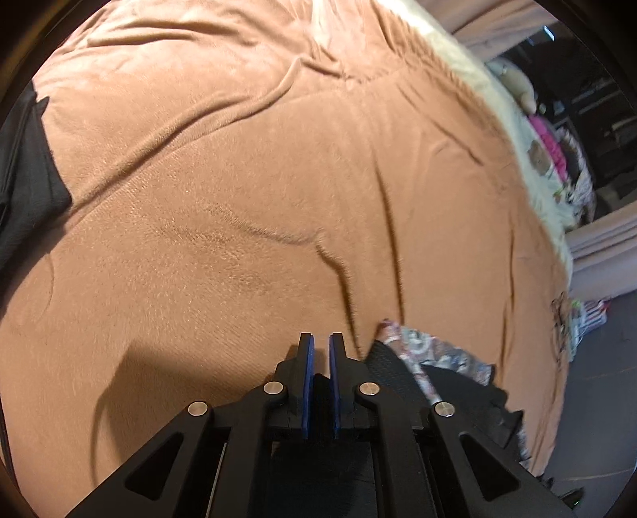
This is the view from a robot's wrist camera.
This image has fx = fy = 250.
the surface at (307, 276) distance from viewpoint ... 0.150 m
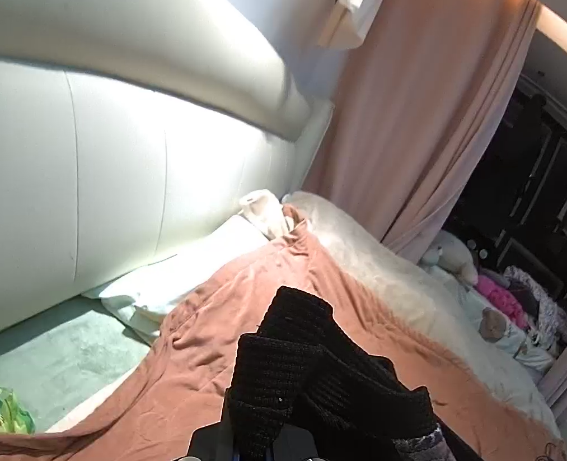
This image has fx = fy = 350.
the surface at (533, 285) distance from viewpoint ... 1.647 m
